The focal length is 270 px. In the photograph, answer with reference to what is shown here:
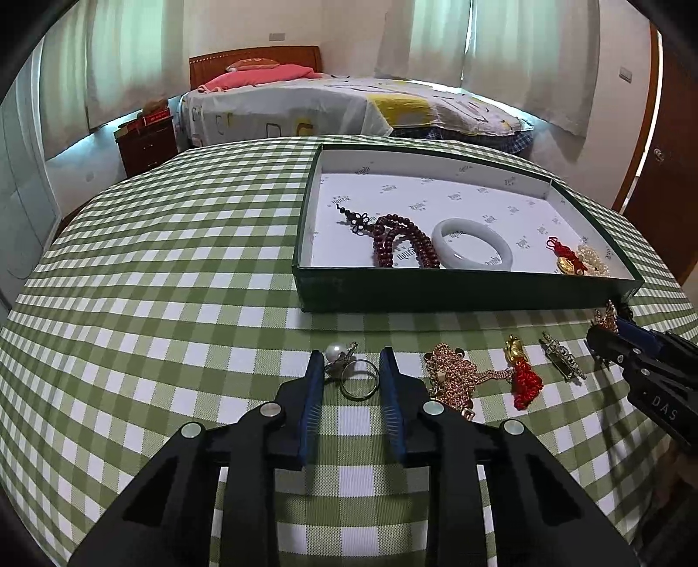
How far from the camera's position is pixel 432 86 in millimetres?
1450

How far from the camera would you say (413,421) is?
0.233 feet

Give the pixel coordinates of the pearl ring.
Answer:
(354, 370)

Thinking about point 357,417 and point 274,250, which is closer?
point 357,417

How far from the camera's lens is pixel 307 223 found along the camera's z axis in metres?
0.17

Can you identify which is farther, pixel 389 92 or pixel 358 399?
pixel 389 92

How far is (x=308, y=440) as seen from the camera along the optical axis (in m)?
0.07

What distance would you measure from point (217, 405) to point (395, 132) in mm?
649

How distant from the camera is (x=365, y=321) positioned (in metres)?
0.15

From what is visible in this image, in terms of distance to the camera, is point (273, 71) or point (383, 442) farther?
point (273, 71)

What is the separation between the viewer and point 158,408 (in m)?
0.10

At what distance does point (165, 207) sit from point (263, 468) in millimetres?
305

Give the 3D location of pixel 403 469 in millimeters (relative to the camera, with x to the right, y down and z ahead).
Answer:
(22, 77, 97)

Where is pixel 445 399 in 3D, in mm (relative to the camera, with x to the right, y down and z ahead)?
(45, 52, 117)

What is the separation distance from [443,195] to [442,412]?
25.0 cm

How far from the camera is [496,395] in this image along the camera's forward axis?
120 millimetres

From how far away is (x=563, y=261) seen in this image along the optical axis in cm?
19.7

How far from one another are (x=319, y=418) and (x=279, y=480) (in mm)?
35
